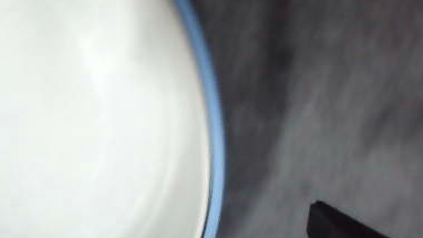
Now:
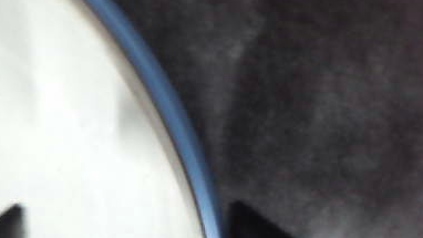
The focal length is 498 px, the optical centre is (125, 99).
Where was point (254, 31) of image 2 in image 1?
out of view
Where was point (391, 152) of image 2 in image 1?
[357, 20]
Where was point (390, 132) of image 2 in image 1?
[356, 3]
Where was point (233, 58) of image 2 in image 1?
out of view
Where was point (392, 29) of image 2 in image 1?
out of view
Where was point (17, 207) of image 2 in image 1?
on the gripper
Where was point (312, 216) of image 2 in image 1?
[293, 89]
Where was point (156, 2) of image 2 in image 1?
out of view
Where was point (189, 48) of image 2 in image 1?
out of view
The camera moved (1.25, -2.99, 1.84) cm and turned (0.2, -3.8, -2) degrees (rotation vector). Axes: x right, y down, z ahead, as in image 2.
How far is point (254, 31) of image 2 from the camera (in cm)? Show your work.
Same point in image 1: out of view, so can't triangulate
Depth ~ 11.9 cm
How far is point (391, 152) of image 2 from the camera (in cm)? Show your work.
Same point in image 1: (357, 20)
Lens distortion: small
Corrected for the turn = (357, 20) rotated by (-0.2, 3.8, 2) degrees = (401, 28)
Parallax in y = 28 - 152 = -124 px
Pixels from centre = 28 - 99 = -71 px
Depth = (focal length * move down - pixels from centre * move ahead) / parallax = (498 * (-2.99) - (-71) * 1.84) / (-124) = (-1489.02 - (-130.64)) / (-124) = -1358.38 / (-124) = 11.0 cm
